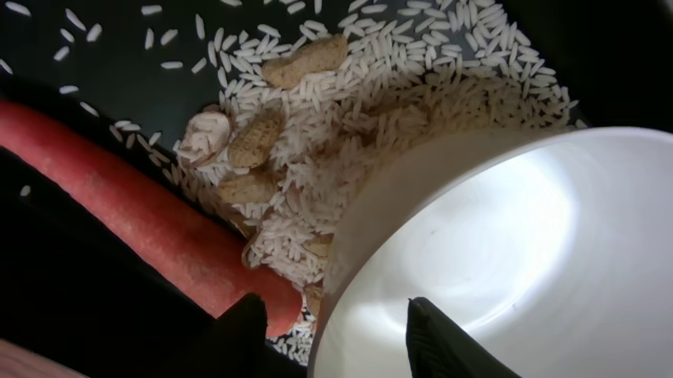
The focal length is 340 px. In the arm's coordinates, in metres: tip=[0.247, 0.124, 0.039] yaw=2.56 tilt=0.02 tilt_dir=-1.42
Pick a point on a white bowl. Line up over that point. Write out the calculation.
White bowl: pixel (510, 227)
Spot straight below the gripper: (336, 248)
Error right in the picture ≈ 0.065 m
Error up in the picture ≈ 0.005 m
Picture right, in the arm's axes = (cos(yaw), sin(yaw)) = (cos(2.56), sin(2.56)) = (-0.836, 0.549)
Picture up, in the arm's axes = (-sin(yaw), cos(yaw)) = (-0.549, -0.836)
Move = error right × picture right + error up × picture up = 0.065 × (-0.836, 0.549) + 0.005 × (-0.549, -0.836) = (-0.057, 0.032) m
Target = tip + move = (0.247, 0.124) + (-0.057, 0.032) = (0.190, 0.156) m
Distance to move = √((-0.057)² + 0.032²) = 0.065 m
Lined up already (within 0.02 m)? 0.065 ≥ 0.02, so no
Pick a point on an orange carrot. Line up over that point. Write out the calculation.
Orange carrot: pixel (183, 245)
Spot straight below the gripper: (336, 248)
Error right in the picture ≈ -0.053 m
Error up in the picture ≈ 0.004 m
Picture right, in the arm's axes = (cos(yaw), sin(yaw)) = (cos(2.56), sin(2.56)) = (-0.836, 0.549)
Picture up, in the arm's axes = (-sin(yaw), cos(yaw)) = (-0.549, -0.836)
Move = error right × picture right + error up × picture up = -0.053 × (-0.836, 0.549) + 0.004 × (-0.549, -0.836) = (0.042, -0.032) m
Target = tip + move = (0.247, 0.124) + (0.042, -0.032) = (0.289, 0.092) m
Distance to move = √(0.042² + (-0.032)²) = 0.053 m
Lined up already (within 0.02 m)? 0.053 ≥ 0.02, so no
